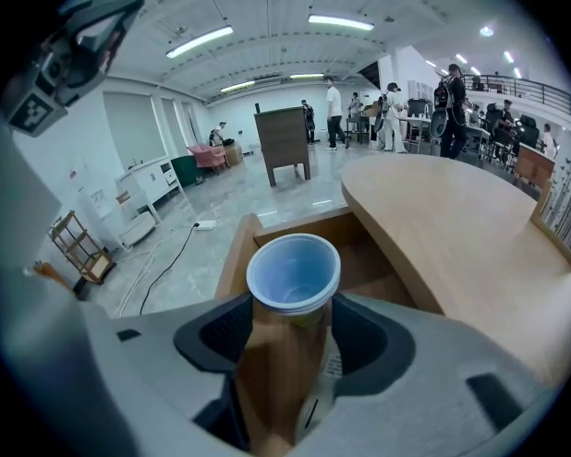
The spot at pixel x=203, y=114 further away than the spot at pixel x=178, y=132? Answer yes or no.
=> Yes.
distance from camera to the spot at pixel x=392, y=141, in m? Number only.
=> 2.32
Could you estimate how far the spot at pixel x=225, y=154 is from the camera, in m? Number only.
=> 3.48
